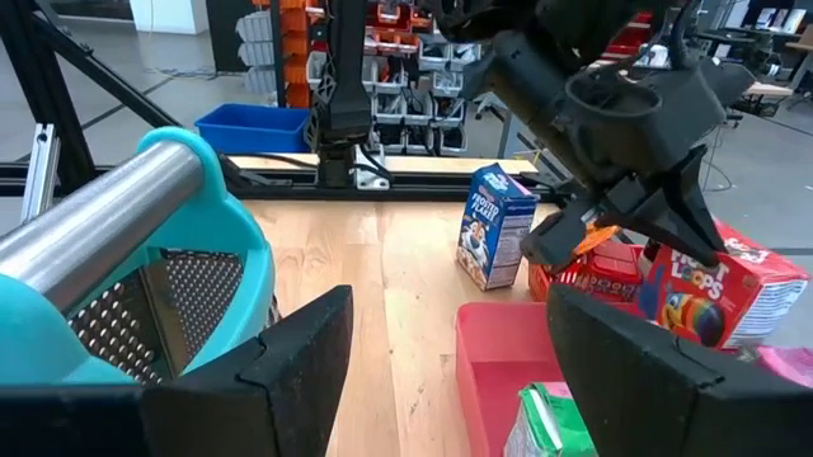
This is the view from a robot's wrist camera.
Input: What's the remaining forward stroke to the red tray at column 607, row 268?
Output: Close to 257 mm.
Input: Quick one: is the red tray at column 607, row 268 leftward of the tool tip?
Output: no
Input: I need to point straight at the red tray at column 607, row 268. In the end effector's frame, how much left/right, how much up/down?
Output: It's 179 mm right and 115 mm down in the gripper's frame.
